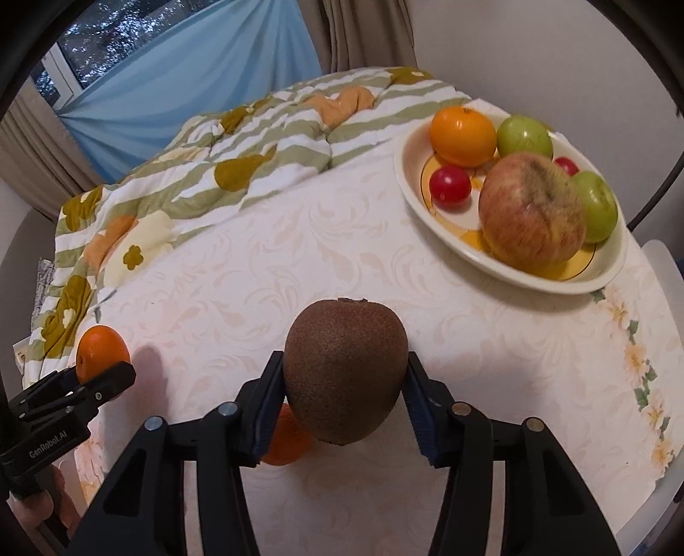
(1) What distance separates the cream oval plate at (411, 188) from the camera (inches)? Reply in plain English.
Solution: 6.2in from the camera.
(2) What is the depth value of the fuzzy brown kiwi at (345, 372) (inches)? Reply in plain English.
Solution: Around 3.5in.
(3) does the spot at pixel (512, 279) exceed 7in in distance from the camera
Solution: No
(4) Assess if the white tablecloth at (299, 265) is at a larger distance from the camera than the spot at pixel (349, 464).
Solution: Yes
(5) Tell me the distance from the camera to the spot at pixel (377, 110). (in inches) Reply in plain English.
Solution: 24.2in, roughly.
